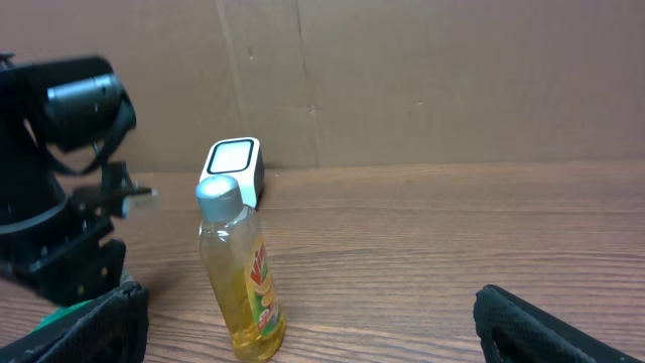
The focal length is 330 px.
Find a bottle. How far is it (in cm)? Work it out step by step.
Pixel: (232, 242)
Endpoints: (209, 276), (267, 260)
Size in the image = √((267 - 209)² + (276 - 260)²) = 60 px
Actual size ≈ 4.6 cm
Depth = focal length × actual size / size in the image = 330 × 4.6 / 60 = 25.3 cm
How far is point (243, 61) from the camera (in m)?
0.601
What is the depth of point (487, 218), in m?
0.430
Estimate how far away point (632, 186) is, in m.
0.457
